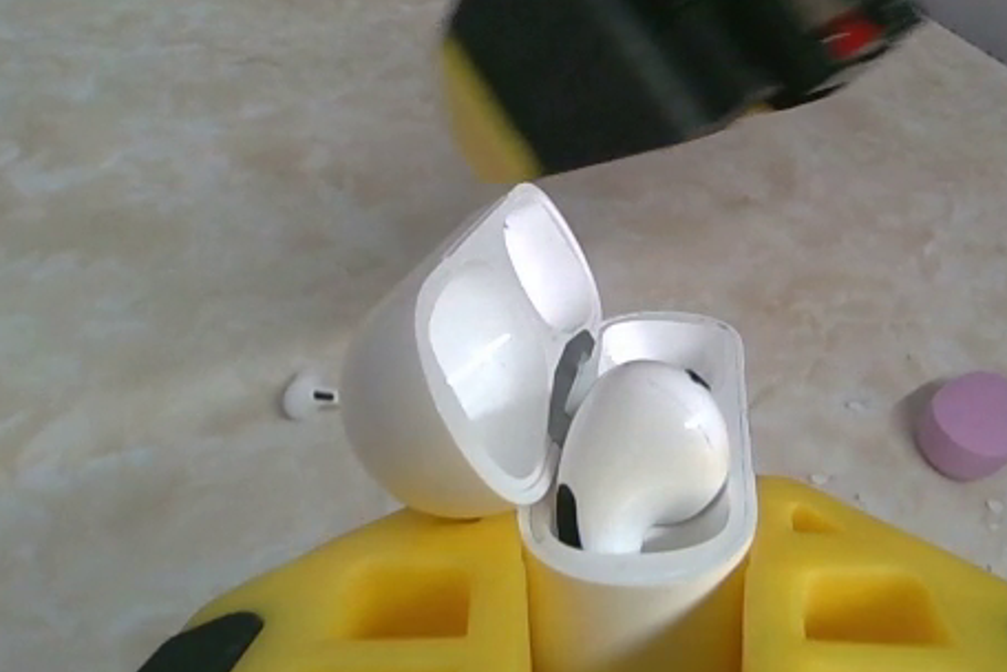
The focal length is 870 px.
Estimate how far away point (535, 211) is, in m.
0.112
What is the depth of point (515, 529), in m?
0.074
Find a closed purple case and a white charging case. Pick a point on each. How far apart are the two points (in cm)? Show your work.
Closed purple case: pixel (977, 423), depth ≈ 38.8 cm
White charging case: pixel (630, 600), depth ≈ 6.9 cm
Gap in the image plane ≈ 16.8 cm
Depth gap = 38.8 - 6.9 = 31.9 cm
Distance = sqrt(gap in the image plane^2 + depth gap^2) = sqrt(16.8^2 + 31.9^2) = 36.1 cm
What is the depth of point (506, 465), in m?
0.074
